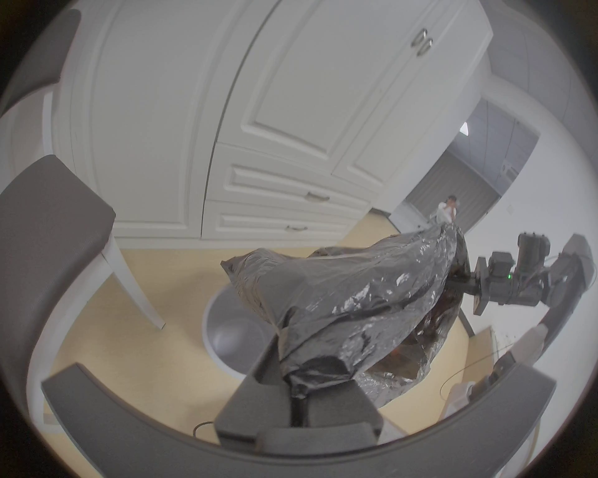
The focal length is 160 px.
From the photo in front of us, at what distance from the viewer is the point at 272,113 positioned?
0.334 m

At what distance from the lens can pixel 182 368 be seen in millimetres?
318

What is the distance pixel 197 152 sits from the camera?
1.094 ft

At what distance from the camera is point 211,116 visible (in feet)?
0.930

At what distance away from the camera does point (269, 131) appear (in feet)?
1.215

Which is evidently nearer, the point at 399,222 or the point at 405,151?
the point at 405,151

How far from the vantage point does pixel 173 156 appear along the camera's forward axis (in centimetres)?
31.0

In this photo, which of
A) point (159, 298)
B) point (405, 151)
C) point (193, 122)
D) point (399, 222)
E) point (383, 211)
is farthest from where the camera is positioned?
point (399, 222)

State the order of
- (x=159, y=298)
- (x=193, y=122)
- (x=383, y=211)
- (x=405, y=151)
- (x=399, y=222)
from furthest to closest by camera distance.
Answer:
1. (x=399, y=222)
2. (x=383, y=211)
3. (x=405, y=151)
4. (x=159, y=298)
5. (x=193, y=122)

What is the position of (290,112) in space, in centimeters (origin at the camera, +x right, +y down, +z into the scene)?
(-2.0, -32.6, 34.7)

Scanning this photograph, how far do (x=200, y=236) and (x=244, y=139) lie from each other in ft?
1.272

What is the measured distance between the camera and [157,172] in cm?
31.6

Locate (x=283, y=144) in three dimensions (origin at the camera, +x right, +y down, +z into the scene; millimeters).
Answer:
(-41, -268, 413)

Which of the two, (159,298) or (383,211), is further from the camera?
(383,211)

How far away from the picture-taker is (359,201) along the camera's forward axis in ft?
2.508

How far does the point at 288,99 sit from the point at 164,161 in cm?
34.6

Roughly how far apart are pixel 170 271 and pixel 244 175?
438mm

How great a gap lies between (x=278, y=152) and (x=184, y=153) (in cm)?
25.2

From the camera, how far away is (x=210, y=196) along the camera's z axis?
0.447 metres

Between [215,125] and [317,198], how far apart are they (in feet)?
1.438

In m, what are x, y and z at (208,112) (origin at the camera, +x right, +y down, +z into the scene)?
(-0.202, -0.286, 0.274)

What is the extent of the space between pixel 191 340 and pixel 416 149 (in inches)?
46.36

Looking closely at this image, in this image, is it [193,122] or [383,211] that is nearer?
[193,122]
